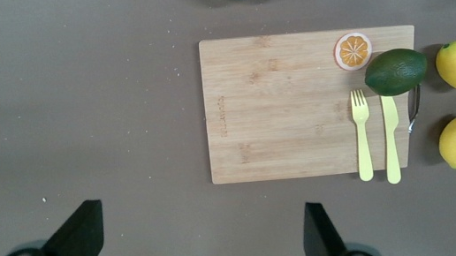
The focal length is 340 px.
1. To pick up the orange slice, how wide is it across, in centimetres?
5.6 cm
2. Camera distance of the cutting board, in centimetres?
54.9 cm
